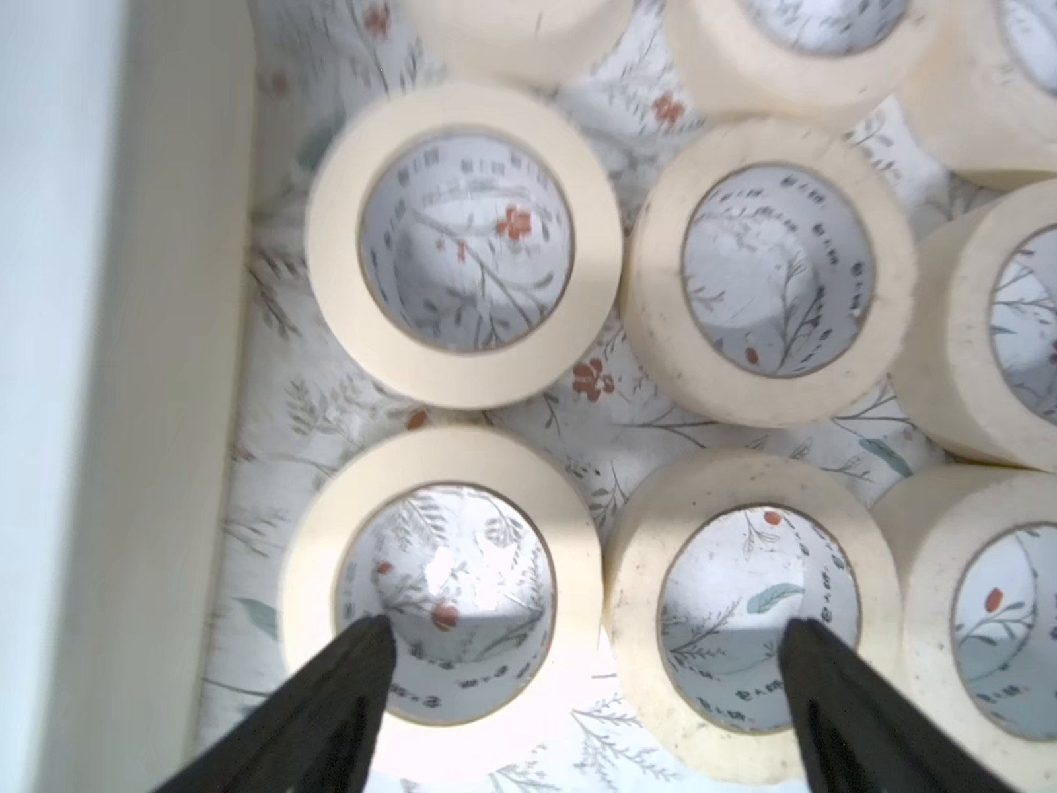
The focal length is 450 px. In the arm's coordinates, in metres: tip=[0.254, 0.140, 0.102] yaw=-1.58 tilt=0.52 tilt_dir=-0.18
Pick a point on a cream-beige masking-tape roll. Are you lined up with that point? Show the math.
Cream-beige masking-tape roll: at (446, 535)
Where the gripper would land: (574, 538)
Gap right in the picture ≈ -0.055 m
Gap up in the picture ≈ -0.006 m
Picture right, in the arm's axes = (cos(yaw), sin(yaw)) = (cos(-1.58), sin(-1.58)) = (-0.009, -1.000)
Picture up, in the arm's axes = (-sin(yaw), cos(yaw)) = (1.000, -0.009)
Move = gap right × picture right + gap up × picture up = -0.055 × (-0.009, -1.000) + (-0.006) × (1.000, -0.009) = (-0.006, 0.055) m
Goal = tip + move = (0.254, 0.140) + (-0.006, 0.055) = (0.248, 0.195) m
Length of the move = √((-0.006)² + 0.055²) = 0.055 m
Lined up (within 0.02 m)? 0.055 ≥ 0.02, so no
